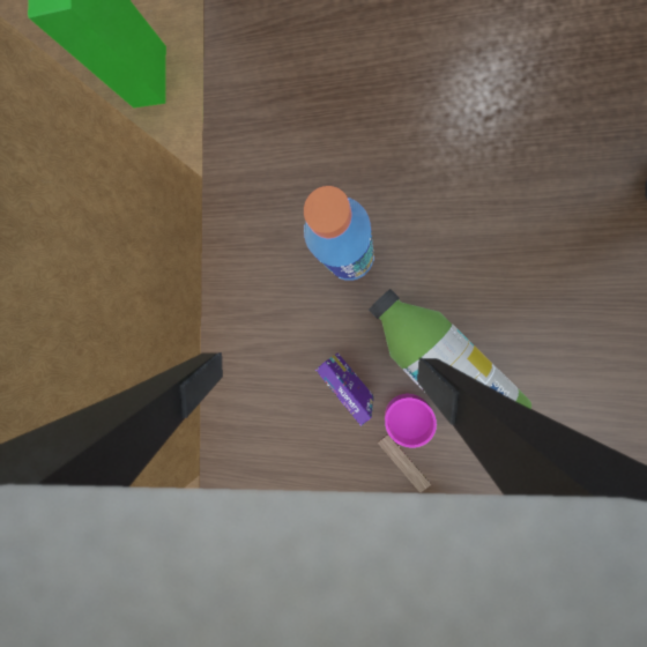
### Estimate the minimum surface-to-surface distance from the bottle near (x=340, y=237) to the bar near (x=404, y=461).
about 6.8 inches

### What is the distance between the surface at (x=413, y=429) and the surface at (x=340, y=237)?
about 8.7 inches

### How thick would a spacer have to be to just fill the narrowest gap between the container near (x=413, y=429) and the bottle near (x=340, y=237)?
about 5.3 inches

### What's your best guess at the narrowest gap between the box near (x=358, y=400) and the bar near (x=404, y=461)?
about 1.6 inches

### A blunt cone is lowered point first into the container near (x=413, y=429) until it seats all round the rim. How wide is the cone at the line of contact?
about 1.8 inches

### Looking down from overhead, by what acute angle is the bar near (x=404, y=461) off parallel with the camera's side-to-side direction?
about 48°

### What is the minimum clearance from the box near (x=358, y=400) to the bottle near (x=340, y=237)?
about 3.2 inches

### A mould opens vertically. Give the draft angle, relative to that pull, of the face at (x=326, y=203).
about 90°

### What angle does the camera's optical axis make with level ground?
about 79°

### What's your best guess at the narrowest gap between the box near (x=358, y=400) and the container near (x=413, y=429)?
about 0.7 inches

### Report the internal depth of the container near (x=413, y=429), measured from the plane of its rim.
about 0.7 inches

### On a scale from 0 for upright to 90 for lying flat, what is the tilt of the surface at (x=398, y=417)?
about 90°

